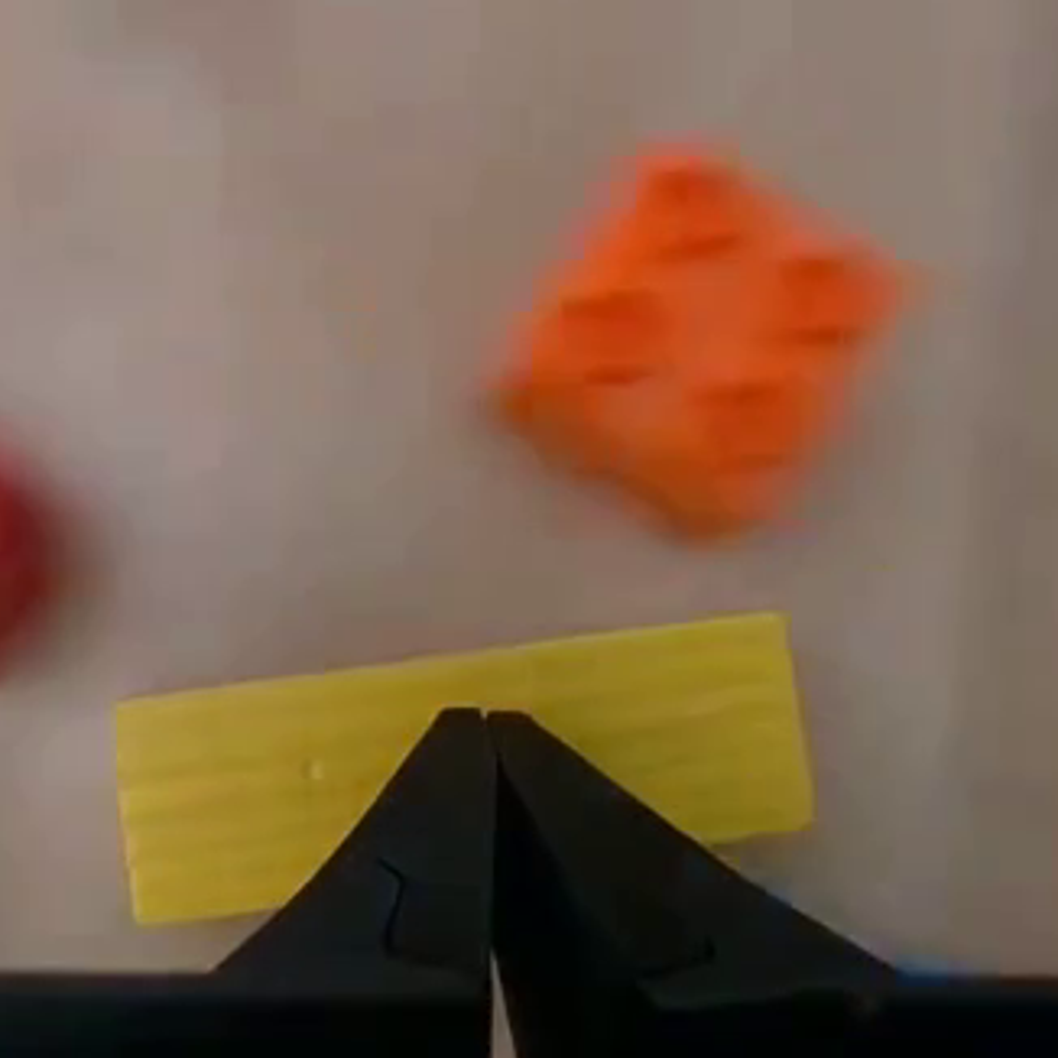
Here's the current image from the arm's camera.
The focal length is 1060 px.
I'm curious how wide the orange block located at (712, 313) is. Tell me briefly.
The span of the orange block located at (712, 313) from edge to edge is 3.2cm.
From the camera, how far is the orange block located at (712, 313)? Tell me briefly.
The distance between the lens and the orange block located at (712, 313) is 10.9cm.
